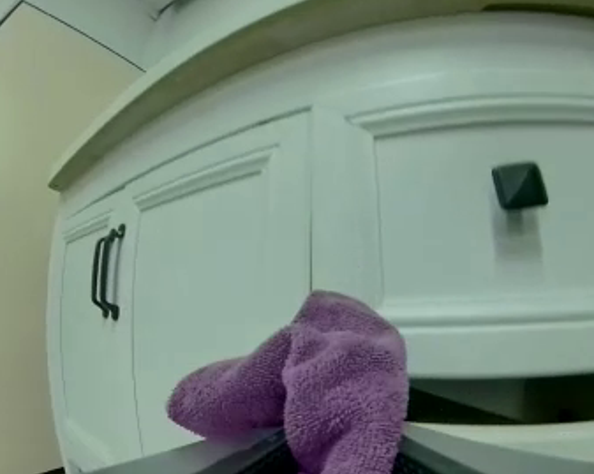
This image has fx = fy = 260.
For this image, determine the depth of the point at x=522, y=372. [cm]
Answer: 11.4 centimeters
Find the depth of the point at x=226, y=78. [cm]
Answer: 32.0 centimeters
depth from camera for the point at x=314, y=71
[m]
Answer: 0.268 meters
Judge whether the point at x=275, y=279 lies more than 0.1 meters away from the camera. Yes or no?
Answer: Yes
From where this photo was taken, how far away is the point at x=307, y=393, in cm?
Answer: 7.5 centimeters
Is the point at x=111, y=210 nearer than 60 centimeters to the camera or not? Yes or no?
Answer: Yes
